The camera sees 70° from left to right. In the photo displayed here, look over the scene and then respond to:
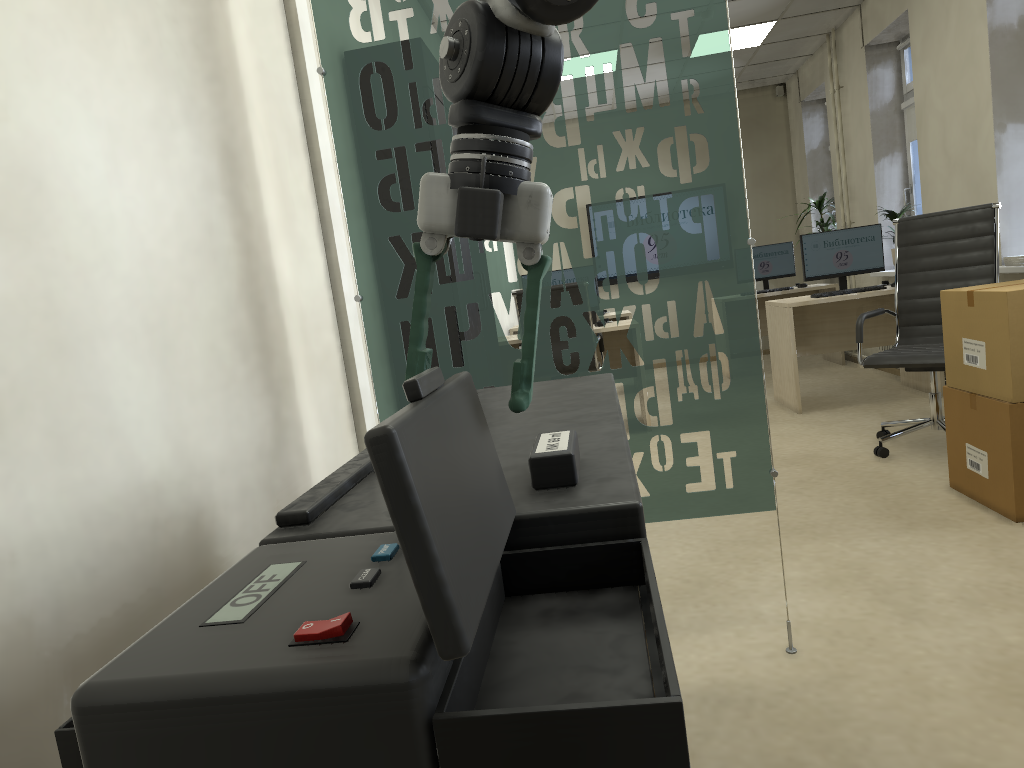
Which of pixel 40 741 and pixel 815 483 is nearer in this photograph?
pixel 40 741

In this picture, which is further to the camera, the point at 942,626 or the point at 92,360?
the point at 942,626

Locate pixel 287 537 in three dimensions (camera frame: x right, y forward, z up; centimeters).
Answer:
(-19.8, 65.0, -13.6)

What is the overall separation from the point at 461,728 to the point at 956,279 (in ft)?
12.888

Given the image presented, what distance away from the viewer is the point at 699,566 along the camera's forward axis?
254.5 cm

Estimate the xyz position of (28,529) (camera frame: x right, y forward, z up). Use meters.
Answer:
(-0.662, 1.007, -0.199)

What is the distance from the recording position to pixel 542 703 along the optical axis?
0.454 m

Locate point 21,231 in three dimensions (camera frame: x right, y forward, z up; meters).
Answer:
(-0.708, 1.061, 0.220)

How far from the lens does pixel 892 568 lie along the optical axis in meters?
2.318

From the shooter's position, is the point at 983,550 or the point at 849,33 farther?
the point at 849,33

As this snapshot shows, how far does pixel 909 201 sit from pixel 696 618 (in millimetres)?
4729

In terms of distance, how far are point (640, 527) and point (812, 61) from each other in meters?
7.297

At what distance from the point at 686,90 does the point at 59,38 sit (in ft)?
23.124

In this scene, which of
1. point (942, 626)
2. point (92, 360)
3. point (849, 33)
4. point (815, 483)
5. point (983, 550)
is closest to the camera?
point (92, 360)

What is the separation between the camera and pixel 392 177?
2717mm

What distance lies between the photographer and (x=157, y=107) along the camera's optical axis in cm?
145.1

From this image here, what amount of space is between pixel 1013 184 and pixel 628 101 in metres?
4.200

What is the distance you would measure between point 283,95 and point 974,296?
2417mm

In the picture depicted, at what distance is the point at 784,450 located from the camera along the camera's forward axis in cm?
391.4

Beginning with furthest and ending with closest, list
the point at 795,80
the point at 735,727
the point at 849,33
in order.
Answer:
the point at 795,80
the point at 849,33
the point at 735,727

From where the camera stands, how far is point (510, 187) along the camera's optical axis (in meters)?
0.542

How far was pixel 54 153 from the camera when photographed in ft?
3.767

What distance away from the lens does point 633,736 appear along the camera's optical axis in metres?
0.374
